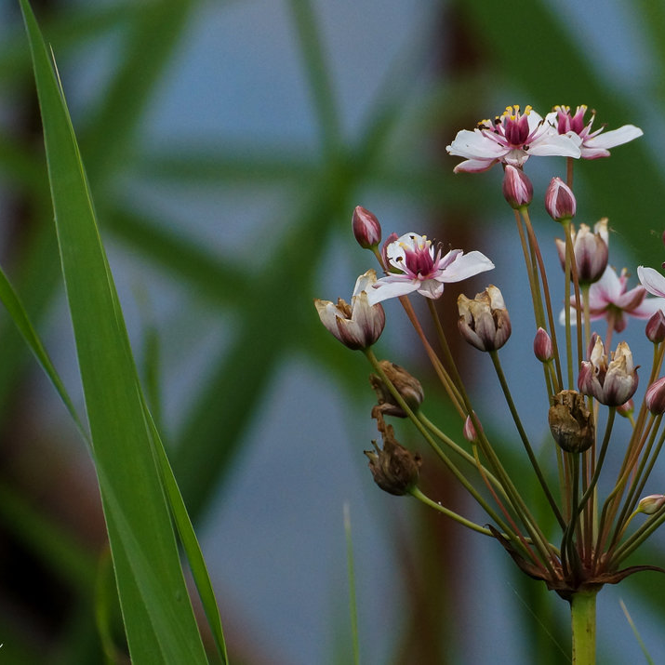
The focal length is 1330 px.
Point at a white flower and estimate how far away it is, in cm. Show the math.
Location: (510, 140)
Edge pixels: (446, 149), (576, 134)
Apparent size = √((576 − 446)² + (149 − 134)²) = 131 px
True size ≈ 2.6 cm
Depth = focal length × true size ÷ apparent size = 1330 × 2.6 ÷ 131 = 26.4 cm
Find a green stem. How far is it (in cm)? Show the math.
Location: (525, 437)
Edge pixels: (490, 352), (562, 526)
Apparent size = √((562 − 490)² + (526 − 352)²) = 188 px
True size ≈ 3.3 cm
Depth = focal length × true size ÷ apparent size = 1330 × 3.3 ÷ 188 = 23.3 cm
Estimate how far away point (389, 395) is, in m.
0.250
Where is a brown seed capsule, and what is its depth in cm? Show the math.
Location: (392, 463)
Edge pixels: (378, 415), (405, 493)
Apparent size = √((405 − 378)² + (493 − 415)²) = 83 px
True size ≈ 1.5 cm
Depth = focal length × true size ÷ apparent size = 1330 × 1.5 ÷ 83 = 24.0 cm
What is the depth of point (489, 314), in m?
0.247
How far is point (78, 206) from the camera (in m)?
0.237
